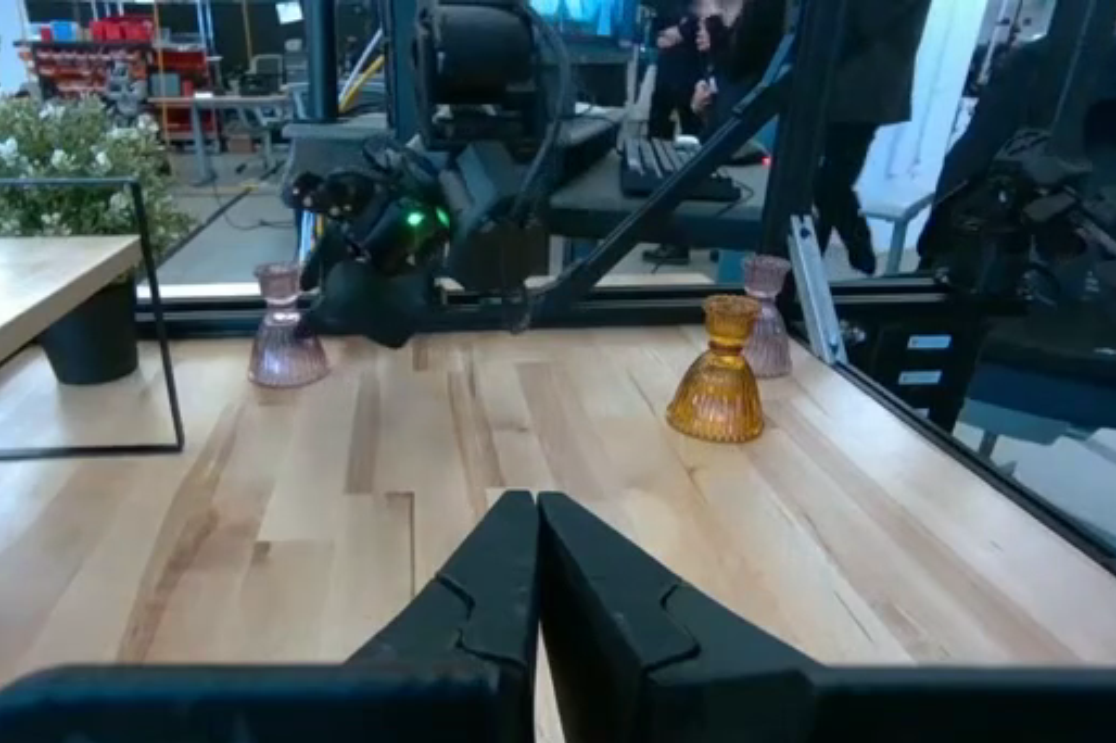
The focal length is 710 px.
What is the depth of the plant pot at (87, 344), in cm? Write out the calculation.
Physical size ≈ 7.4 cm
Edges: (50, 364), (135, 321)
Size in pixels = √((135 - 50)² + (364 - 321)²) = 95 px
Depth = focal length × physical size / size in pixels = 710 × 7.4 / 95 = 55.3 cm
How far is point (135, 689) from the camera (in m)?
0.035
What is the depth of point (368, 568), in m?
0.372
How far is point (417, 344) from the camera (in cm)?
65.6
